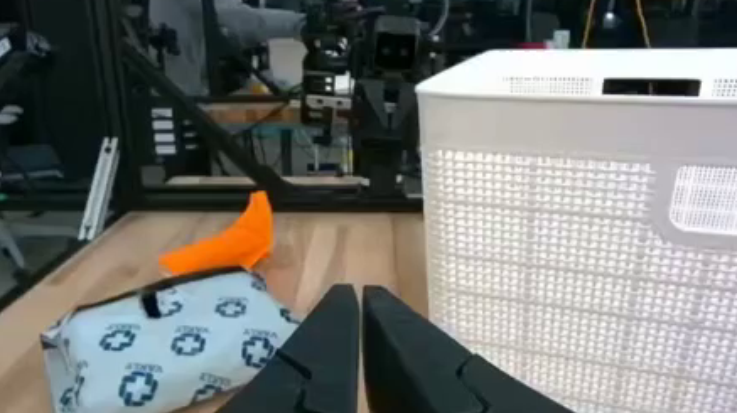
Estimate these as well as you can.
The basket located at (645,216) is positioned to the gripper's right.
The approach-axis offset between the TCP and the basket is 9.8 centimeters.
